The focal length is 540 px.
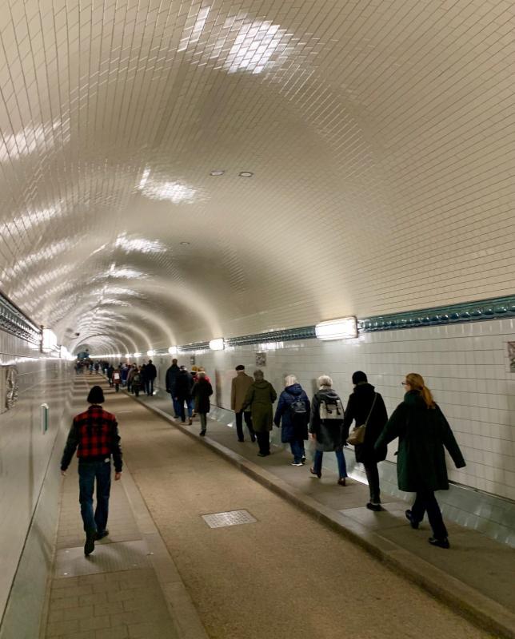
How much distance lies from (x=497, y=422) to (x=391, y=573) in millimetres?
1769

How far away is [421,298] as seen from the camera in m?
6.41

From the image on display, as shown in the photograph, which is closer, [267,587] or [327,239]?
[267,587]

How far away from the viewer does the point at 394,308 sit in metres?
7.00

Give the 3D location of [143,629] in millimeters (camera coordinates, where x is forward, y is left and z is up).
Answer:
(3768, 789, -2152)

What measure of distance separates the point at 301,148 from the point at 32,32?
366 centimetres

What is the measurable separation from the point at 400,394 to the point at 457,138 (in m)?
3.46

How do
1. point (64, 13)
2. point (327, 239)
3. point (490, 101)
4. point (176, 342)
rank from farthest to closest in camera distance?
point (176, 342)
point (327, 239)
point (490, 101)
point (64, 13)

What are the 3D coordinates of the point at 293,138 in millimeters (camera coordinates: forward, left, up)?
(5793, -379, 1929)

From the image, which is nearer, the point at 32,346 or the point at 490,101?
the point at 490,101

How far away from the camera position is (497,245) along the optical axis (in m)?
5.00

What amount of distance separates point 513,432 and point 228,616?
3.05 m

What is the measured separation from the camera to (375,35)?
404 centimetres

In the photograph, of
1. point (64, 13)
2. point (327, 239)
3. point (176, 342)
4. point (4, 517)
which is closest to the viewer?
point (64, 13)

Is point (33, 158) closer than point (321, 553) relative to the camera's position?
Yes

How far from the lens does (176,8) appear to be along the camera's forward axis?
346cm

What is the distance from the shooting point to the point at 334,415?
7.60m

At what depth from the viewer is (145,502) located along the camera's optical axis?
7.42 meters

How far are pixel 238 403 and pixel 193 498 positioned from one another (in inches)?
171

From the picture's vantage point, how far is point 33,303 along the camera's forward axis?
22.9ft

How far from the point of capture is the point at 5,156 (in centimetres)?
318

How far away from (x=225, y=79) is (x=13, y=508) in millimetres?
3803

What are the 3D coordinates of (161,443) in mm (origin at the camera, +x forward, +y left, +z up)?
(12461, 2208, -2849)
